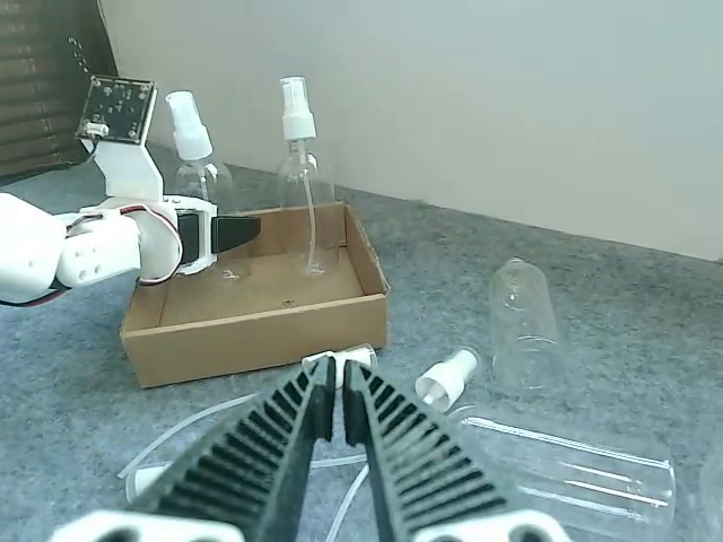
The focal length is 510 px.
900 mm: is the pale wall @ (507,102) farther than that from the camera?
no
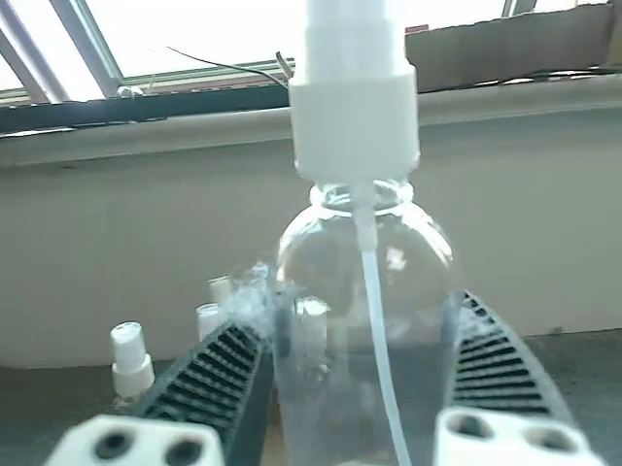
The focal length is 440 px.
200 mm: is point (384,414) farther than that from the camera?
no
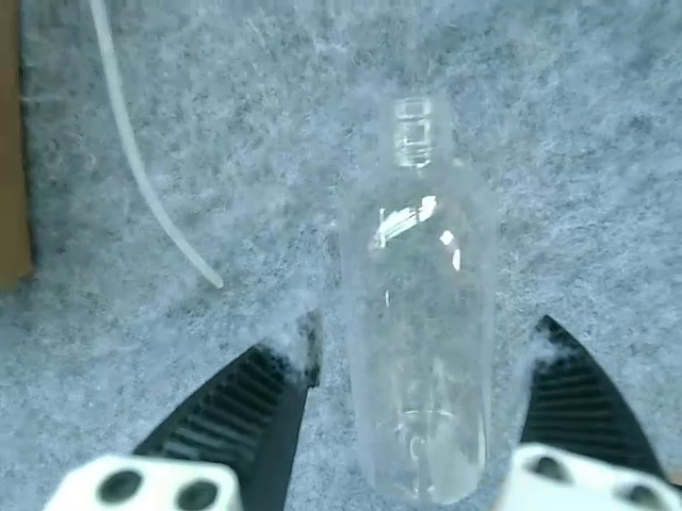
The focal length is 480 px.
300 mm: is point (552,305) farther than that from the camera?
no
